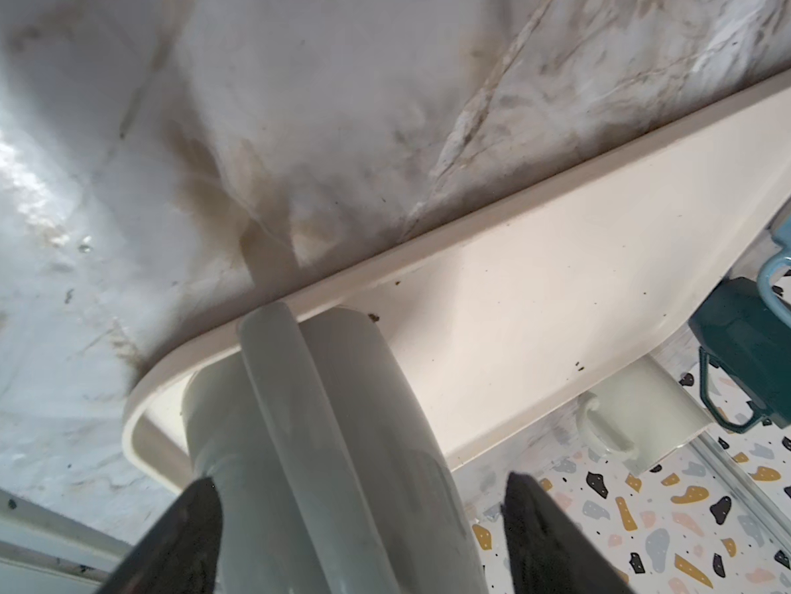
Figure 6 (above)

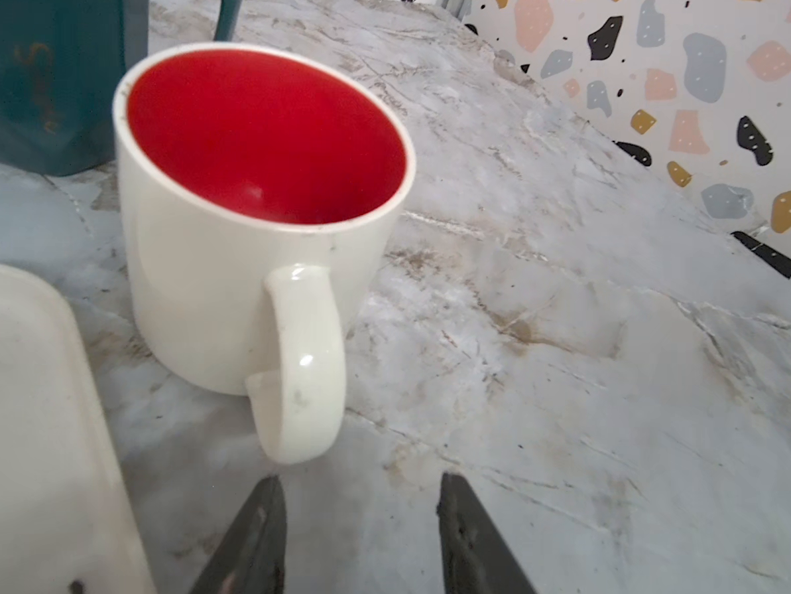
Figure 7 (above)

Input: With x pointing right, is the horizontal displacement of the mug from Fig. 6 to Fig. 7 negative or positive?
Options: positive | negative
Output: negative
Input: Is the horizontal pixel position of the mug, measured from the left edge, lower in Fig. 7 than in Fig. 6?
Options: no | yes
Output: yes
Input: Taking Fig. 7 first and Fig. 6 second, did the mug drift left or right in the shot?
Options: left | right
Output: right
